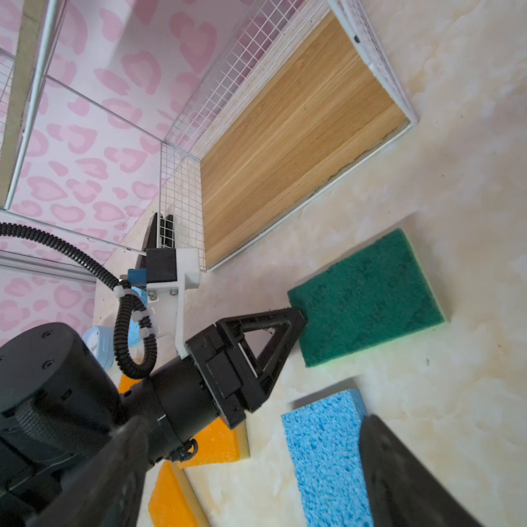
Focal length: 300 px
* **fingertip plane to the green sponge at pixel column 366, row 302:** 128mm
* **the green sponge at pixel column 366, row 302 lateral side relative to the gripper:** Right
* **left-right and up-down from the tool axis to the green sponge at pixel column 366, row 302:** Right: 90mm, down: 39mm
